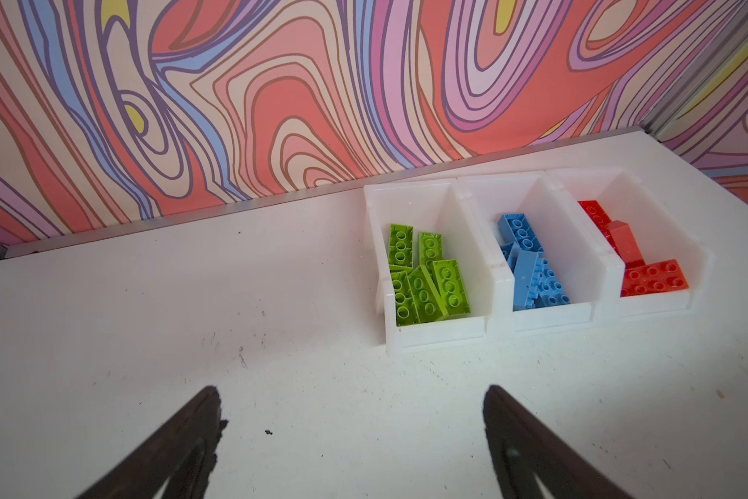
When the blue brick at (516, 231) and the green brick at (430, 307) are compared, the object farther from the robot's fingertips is the blue brick.
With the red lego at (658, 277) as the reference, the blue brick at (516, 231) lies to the left in the picture.
